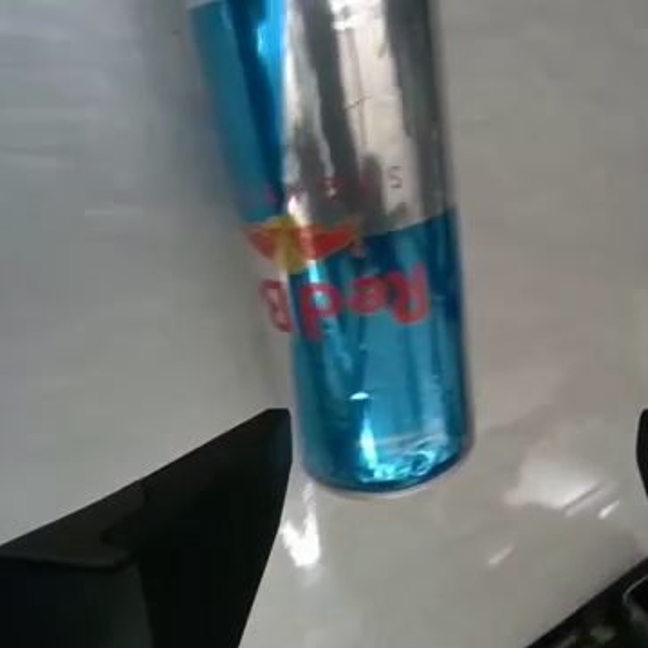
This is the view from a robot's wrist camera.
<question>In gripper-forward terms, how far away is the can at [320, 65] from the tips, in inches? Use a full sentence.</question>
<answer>In the pointing direction, the distance still to close between the jaws and the can at [320, 65] is 1.0 in.</answer>
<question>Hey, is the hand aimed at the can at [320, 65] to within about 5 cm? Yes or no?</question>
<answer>no</answer>
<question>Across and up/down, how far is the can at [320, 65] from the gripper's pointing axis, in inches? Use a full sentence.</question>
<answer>The alignment correction needed for the can at [320, 65] in gripper coordinates is 1.1 in to the left and 2.6 in up.</answer>
